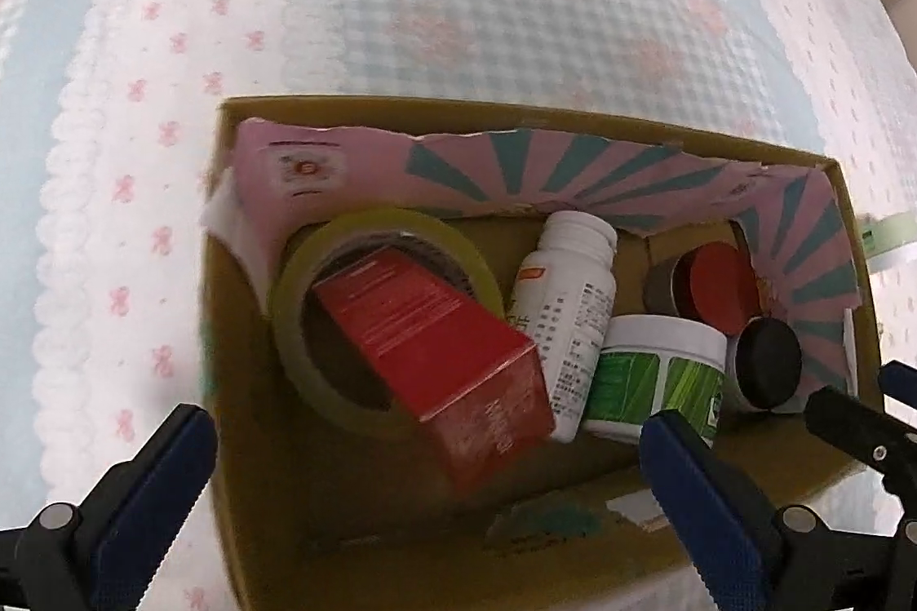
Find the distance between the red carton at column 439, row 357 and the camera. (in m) I'd estimate 0.154 m.
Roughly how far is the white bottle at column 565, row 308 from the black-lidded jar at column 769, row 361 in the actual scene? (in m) Estimated: 0.140 m.
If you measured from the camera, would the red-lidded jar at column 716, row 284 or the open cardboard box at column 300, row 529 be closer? That's the open cardboard box.
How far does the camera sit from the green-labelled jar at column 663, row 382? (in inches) It's about 8.0 in away.
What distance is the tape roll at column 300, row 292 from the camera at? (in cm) Somewhere near 20.1 cm.
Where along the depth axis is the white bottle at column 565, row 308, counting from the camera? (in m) Somewhere near 0.218 m.
